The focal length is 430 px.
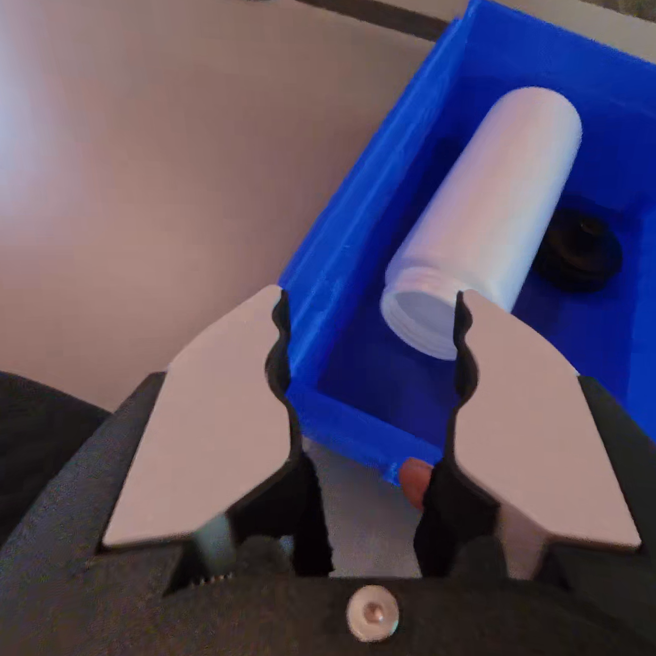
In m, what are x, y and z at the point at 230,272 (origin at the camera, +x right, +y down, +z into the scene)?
(-0.061, -0.037, 0.282)

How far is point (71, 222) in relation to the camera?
0.291m

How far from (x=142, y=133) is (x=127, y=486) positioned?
1.076 ft

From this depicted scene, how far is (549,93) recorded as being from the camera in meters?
0.269

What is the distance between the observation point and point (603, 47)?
25.6 centimetres

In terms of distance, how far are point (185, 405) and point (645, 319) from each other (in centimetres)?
30.8

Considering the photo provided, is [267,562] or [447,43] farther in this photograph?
[447,43]

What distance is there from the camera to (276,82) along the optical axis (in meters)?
0.373

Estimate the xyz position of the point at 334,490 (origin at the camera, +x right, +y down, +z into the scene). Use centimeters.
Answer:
(0.5, 8.4, 22.5)

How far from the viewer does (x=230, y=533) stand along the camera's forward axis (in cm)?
6.9

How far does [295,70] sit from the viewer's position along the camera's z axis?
38.2 centimetres

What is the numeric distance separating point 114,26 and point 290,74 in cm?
15.6

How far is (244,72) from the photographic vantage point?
374 millimetres

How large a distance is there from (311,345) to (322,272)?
0.041 metres

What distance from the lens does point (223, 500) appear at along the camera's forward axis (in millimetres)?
69

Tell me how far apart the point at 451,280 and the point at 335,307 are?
6.2 cm

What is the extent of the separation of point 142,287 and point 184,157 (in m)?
0.114

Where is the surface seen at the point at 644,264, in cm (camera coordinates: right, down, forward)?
(24.0, -4.9, 30.0)

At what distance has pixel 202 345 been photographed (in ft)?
0.339
